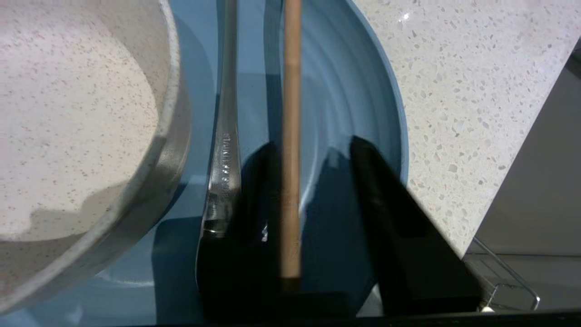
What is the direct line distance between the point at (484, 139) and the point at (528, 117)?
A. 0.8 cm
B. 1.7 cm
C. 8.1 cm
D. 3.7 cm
D. 3.7 cm
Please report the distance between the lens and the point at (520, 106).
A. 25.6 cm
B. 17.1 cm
B. 17.1 cm
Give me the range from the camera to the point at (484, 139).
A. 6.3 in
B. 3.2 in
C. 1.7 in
A. 6.3 in
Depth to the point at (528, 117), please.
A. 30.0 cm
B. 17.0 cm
B. 17.0 cm
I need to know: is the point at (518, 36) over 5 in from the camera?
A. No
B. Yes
B. Yes
